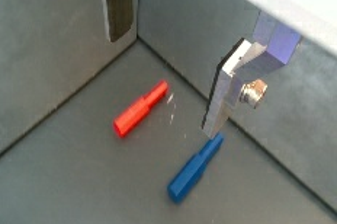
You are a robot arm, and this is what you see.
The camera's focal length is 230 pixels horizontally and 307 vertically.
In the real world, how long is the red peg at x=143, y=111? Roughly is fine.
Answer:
102 millimeters
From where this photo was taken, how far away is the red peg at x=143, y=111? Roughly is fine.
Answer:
348 millimeters
